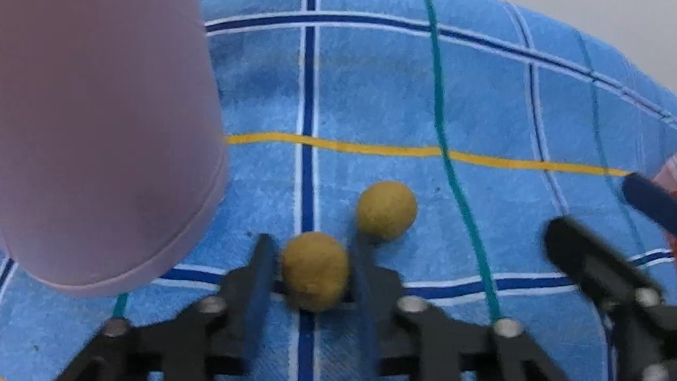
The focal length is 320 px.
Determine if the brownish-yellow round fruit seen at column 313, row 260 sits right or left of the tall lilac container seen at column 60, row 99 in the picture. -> Right.
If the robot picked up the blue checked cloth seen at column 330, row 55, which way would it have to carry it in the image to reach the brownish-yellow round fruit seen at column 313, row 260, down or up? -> Down.
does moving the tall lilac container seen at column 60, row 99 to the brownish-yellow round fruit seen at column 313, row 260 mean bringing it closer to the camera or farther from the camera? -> Farther.
